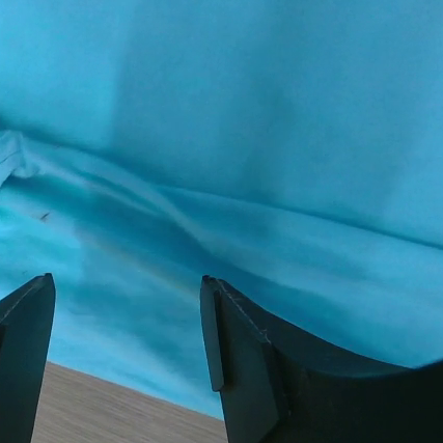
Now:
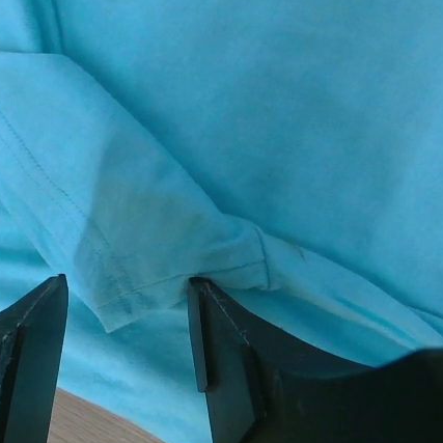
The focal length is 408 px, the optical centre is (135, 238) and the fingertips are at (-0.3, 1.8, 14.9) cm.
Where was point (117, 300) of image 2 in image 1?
out of view
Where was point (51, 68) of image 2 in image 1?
out of view
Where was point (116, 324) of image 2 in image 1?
out of view
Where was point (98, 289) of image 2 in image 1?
out of view
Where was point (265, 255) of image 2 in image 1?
[18, 148]
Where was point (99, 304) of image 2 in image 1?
out of view
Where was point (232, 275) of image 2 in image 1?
out of view
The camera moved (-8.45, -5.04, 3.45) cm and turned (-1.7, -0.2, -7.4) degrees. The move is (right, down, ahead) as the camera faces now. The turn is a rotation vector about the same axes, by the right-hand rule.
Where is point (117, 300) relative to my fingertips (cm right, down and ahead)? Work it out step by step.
Same point in image 1: out of view, so can't triangulate
Estimated depth ≈ 15.9 cm
Right of the camera = (x - centre x) × depth / focal length = (117 - 135) × 15.9 / 408 = -0.7 cm
Down from the camera = (y - centre y) × depth / focal length = (300 - 238) × 15.9 / 408 = 2.4 cm
From the fingertips = (right, down, depth) - fingertips = (-0.7, 2.4, 15.9) - (-0.3, 1.8, 14.9) = (-0.4, 0.6, 1.0) cm
Between the fingers? maybe
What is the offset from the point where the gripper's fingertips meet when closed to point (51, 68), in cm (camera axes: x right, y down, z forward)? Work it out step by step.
Same point in image 1: out of view, so can't triangulate
Estimated depth ≈ 13.9 cm
Right of the camera = (x - centre x) × depth / focal length = (51 - 135) × 13.9 / 408 = -2.9 cm
Down from the camera = (y - centre y) × depth / focal length = (68 - 238) × 13.9 / 408 = -5.8 cm
From the fingertips = (right, down, depth) - fingertips = (-2.9, -5.8, 13.9) - (-0.3, 1.8, 14.9) = (-2.6, -7.6, -1.0) cm
Between the fingers? no
